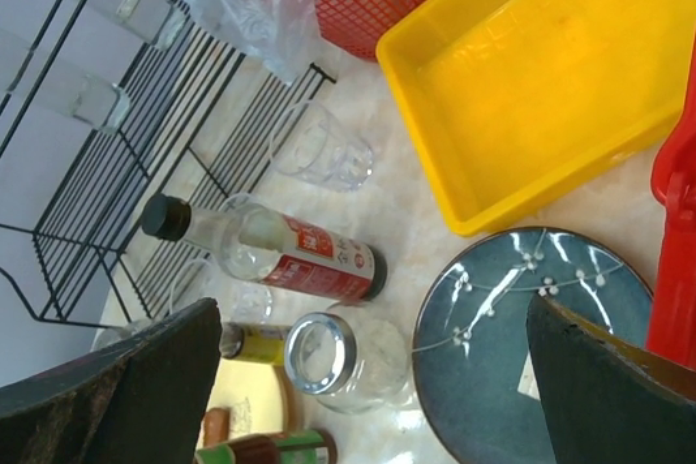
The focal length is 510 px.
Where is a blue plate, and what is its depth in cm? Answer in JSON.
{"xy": [471, 335], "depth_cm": 45.9}
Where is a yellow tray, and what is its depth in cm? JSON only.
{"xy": [540, 71], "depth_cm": 49.2}
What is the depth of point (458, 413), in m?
0.441
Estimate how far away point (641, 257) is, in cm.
40.5
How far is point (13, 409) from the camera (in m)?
0.070
